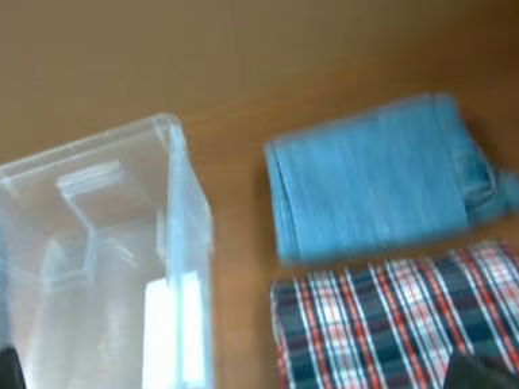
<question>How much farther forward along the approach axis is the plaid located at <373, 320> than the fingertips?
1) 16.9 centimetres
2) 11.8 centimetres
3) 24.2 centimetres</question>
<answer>3</answer>
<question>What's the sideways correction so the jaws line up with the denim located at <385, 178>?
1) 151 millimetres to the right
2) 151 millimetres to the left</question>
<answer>1</answer>
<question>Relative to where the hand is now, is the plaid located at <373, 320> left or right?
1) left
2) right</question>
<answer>2</answer>
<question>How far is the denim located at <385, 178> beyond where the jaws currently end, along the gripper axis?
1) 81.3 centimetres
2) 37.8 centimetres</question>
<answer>2</answer>
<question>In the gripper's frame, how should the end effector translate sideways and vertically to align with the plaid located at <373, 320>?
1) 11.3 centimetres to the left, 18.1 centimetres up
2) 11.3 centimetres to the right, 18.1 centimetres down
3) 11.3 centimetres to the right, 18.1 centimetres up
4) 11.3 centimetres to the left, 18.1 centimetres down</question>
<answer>2</answer>
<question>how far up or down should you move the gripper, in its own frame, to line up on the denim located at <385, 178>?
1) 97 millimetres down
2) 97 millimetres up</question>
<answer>1</answer>
